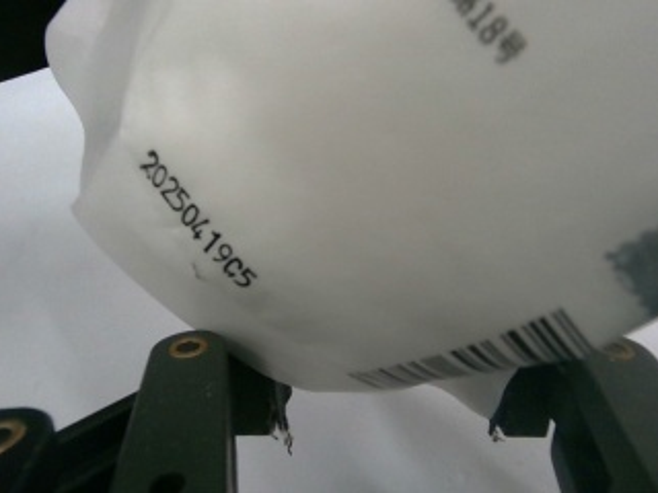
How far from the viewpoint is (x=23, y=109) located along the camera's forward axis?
0.964 ft

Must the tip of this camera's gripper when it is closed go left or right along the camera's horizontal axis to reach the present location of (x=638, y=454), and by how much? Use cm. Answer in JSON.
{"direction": "right", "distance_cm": 2.4}

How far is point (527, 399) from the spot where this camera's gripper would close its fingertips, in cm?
4.9

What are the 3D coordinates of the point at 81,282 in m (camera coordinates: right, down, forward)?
(-0.099, 0.014, 0.180)

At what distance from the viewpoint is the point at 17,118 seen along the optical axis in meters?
0.287

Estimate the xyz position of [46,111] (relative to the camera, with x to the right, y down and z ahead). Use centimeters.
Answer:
(-18.3, -8.7, 29.0)

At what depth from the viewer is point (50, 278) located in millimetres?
183

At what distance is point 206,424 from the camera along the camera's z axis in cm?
5.6

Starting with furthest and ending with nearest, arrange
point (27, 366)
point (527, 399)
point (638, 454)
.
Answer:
point (27, 366) > point (527, 399) > point (638, 454)

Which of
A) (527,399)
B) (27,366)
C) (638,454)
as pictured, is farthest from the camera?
(27,366)

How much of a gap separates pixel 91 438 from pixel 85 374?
0.324 ft

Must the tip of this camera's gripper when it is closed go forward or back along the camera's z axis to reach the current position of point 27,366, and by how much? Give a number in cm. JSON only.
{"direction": "forward", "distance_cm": 4.2}

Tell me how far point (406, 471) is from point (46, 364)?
4.89 inches

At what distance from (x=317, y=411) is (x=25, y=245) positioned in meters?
0.153

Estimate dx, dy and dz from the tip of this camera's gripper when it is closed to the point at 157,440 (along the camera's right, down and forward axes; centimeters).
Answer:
(-3.0, 1.6, -6.0)

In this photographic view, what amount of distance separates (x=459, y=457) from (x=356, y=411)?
0.031 metres

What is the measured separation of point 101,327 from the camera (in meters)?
0.163

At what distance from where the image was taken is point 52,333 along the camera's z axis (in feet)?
0.534

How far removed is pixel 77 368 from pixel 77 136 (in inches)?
6.57

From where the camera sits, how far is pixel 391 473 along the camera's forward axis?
0.399 ft

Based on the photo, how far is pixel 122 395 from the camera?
143mm

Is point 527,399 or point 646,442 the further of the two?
point 527,399

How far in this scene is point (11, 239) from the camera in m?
0.202

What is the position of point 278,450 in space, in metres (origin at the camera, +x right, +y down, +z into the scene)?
(-0.014, 0.059, 0.128)
